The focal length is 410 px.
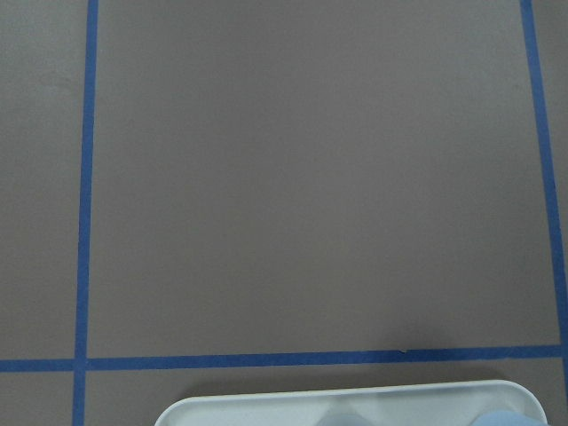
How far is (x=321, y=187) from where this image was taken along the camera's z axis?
1.177ft

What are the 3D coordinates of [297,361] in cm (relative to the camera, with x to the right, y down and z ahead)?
(1.1, 12.0, 34.0)

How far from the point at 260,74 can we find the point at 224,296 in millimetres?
200

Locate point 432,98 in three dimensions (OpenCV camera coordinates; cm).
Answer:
(13.2, -10.4, 36.7)

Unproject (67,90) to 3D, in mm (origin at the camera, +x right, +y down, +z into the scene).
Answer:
(-198, -114, 376)

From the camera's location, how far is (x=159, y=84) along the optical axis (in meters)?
0.375

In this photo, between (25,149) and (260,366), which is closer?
(260,366)

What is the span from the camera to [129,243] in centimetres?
35.6

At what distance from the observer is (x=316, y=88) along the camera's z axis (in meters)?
0.371

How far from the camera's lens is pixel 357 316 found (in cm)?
34.3

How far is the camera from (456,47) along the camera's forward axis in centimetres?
37.2

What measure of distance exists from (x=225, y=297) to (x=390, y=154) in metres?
0.188

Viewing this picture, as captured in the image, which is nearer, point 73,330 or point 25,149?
point 73,330

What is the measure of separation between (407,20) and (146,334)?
360 millimetres

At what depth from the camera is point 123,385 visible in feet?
1.116

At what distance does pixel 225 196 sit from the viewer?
360mm

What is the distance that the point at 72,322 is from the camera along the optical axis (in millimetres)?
349

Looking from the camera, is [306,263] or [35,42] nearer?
[306,263]

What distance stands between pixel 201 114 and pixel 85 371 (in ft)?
0.790

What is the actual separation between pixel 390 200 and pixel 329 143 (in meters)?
0.073

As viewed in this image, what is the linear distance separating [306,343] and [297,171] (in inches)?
5.75
